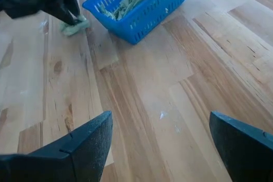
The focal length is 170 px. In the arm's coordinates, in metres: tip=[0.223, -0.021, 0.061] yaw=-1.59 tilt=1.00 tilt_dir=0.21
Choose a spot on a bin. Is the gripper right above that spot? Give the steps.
Bin: pixel (126, 5)
Going straight down, the gripper lands at: (184, 150)
Error right in the picture ~ -0.062 m
Error up in the picture ~ 0.230 m
Picture right, in the arm's axes = (cos(yaw), sin(yaw)) = (cos(-1.59), sin(-1.59)) = (-0.019, -1.000)
Picture up, in the arm's axes = (-sin(yaw), cos(yaw)) = (1.000, -0.019)
Move = error right * picture right + error up * picture up = -0.062 * (-0.019, -1.000) + 0.230 * (1.000, -0.019) = (0.231, 0.058) m
Target = tip + move = (0.223, -0.021) + (0.231, 0.058) = (0.454, 0.037) m
Length of the move = sqrt(0.231**2 + 0.058**2) = 0.238 m
Lined up (within 0.02 m)? 0.238 >= 0.02, so no
